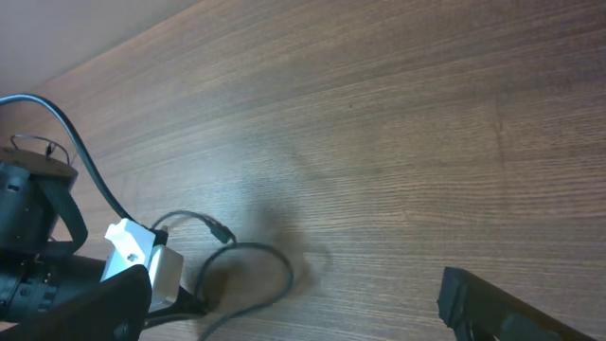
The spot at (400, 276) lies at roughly 249 mm from the camera.
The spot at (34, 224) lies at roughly 228 mm from the camera.
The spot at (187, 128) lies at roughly 425 mm from the camera.
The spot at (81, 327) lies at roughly 65 mm from the camera.
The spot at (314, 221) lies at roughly 297 mm from the camera.
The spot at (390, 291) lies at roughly 249 mm from the camera.
